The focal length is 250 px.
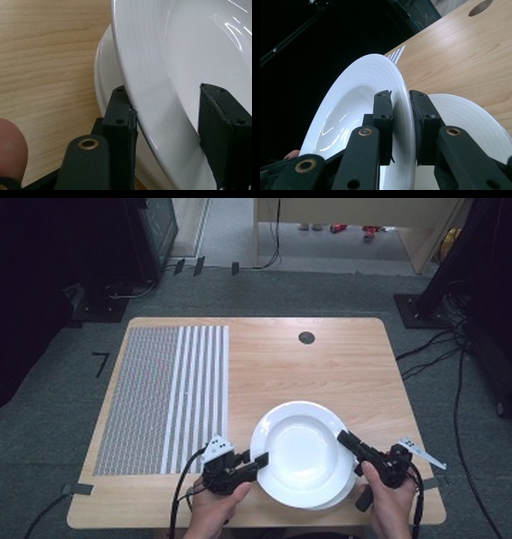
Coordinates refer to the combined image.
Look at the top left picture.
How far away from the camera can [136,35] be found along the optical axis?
95mm

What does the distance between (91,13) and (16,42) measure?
0.093 meters

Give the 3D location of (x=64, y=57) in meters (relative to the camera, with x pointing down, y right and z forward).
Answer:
(-0.031, -0.051, 0.212)

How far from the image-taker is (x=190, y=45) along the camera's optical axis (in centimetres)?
17.0

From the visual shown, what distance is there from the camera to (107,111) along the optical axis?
3.22 inches

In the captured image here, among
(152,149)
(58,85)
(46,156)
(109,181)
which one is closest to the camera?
(109,181)

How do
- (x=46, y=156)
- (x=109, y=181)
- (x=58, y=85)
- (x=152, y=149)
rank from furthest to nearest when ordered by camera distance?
1. (x=58, y=85)
2. (x=46, y=156)
3. (x=152, y=149)
4. (x=109, y=181)

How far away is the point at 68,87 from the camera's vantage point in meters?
0.196

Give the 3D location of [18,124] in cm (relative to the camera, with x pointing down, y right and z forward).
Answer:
(1.9, -6.8, 16.4)

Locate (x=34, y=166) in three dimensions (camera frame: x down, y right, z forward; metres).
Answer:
(0.043, -0.054, 0.153)

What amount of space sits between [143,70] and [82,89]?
0.116 metres

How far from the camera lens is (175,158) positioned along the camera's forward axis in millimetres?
84

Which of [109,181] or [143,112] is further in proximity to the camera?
[143,112]

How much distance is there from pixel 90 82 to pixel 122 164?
13.9 centimetres

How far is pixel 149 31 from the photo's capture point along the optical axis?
0.100 m

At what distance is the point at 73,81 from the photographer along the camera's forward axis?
0.662 ft

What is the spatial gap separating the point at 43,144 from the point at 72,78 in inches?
2.40

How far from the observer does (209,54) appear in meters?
0.177

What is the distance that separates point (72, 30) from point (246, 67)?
15.9cm

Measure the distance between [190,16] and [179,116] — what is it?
0.109 meters

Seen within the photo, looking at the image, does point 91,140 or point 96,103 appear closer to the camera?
point 91,140

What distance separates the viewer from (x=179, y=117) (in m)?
0.093

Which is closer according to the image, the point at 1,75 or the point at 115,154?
the point at 115,154
